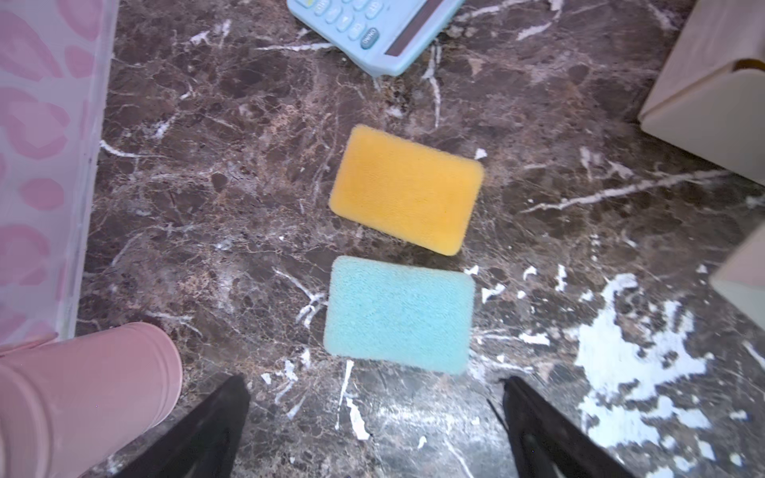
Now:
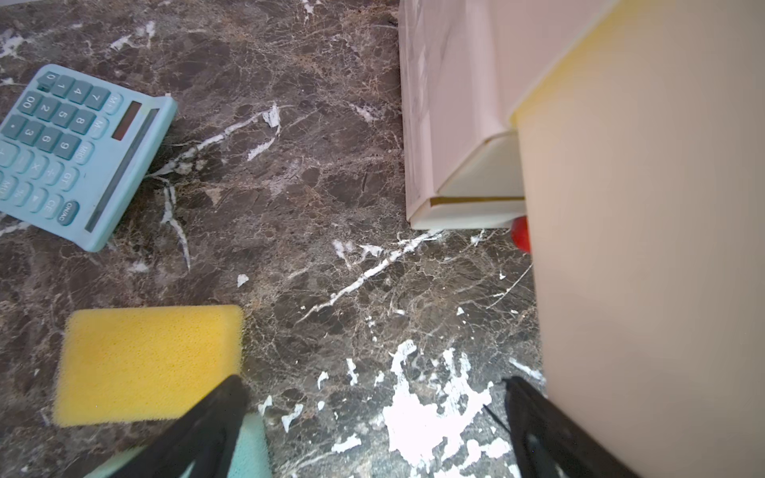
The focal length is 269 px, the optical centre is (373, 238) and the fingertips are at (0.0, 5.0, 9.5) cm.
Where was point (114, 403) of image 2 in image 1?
[374, 210]
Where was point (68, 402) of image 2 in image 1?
[339, 194]
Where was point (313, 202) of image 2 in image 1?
[572, 101]
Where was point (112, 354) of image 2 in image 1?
[380, 170]
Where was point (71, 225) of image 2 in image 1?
[370, 49]
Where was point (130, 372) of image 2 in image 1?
[390, 190]
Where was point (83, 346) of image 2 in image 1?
[361, 153]
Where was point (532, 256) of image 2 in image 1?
out of view
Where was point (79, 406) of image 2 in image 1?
[347, 200]
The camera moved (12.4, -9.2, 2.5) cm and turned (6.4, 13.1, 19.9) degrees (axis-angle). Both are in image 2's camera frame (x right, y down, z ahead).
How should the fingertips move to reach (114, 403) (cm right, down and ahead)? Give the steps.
In image 1: (374, 210)
Lens distortion: small
Corrected for the turn = (374, 210) rotated by (-6.4, -13.1, -19.9) degrees = (308, 251)
Disparity in x = 308 − 114 = 194 px
Pixels from centre = 308 − 373 = -65 px
Depth = (focal length × move right − pixels from centre × move ahead) / disparity = (269 × 12.4 − (-65) × 2.5) / 194 = (3335.6 − (-162.5)) / 194 = 3498.1 / 194 = 18.0 cm
Right of the camera ≈ -17.4 cm
Down from the camera ≈ 10.4 cm
From the fingertips = (right, down, depth) − fingertips = (-17.4, 10.4, 18.0) − (0.0, 5.0, 9.5) = (-17.4, 5.4, 8.5) cm
Between the fingers? no
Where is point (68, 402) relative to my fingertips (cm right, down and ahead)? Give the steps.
In image 1: (339, 194)
Lens distortion: small
Corrected for the turn = (339, 194) rotated by (-6.4, -13.1, -19.9) degrees = (267, 248)
Disparity in x = 267 − 68 = 199 px
Pixels from centre = 267 − 373 = -106 px
Depth = (focal length × move right − pixels from centre × move ahead) / disparity = (269 × 12.4 − (-106) × 2.5) / 199 = (3335.6 − (-265)) / 199 = 3600.6 / 199 = 18.1 cm
Right of the camera ≈ -20.7 cm
Down from the camera ≈ 10.5 cm
From the fingertips = (right, down, depth) − fingertips = (-20.7, 10.5, 18.1) − (0.0, 5.0, 9.5) = (-20.7, 5.5, 8.6) cm
Between the fingers? no
